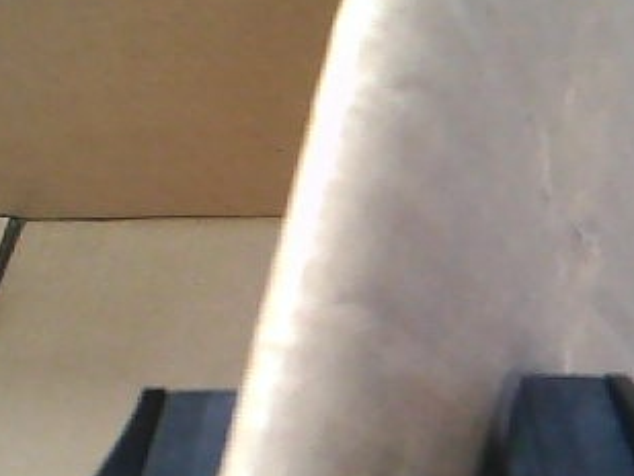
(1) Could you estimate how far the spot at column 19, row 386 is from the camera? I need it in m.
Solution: approx. 0.396 metres
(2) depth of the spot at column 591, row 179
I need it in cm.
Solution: approx. 13.7 centimetres
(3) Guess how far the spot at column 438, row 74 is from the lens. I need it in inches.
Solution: approx. 3.5 inches
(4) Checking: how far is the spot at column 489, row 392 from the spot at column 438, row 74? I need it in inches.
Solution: approx. 1.4 inches
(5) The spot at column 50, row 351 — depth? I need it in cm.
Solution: approx. 39.8 centimetres
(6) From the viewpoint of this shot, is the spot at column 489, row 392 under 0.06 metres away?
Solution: no
